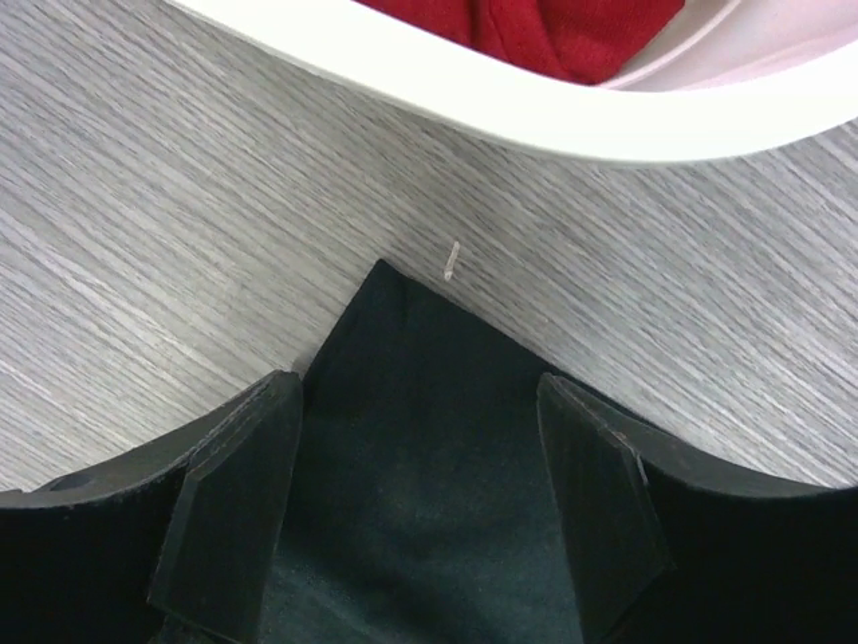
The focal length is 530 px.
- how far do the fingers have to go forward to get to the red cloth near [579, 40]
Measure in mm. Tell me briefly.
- Approximately 44 mm.
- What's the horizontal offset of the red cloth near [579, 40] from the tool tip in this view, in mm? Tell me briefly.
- Maybe 38 mm to the right.
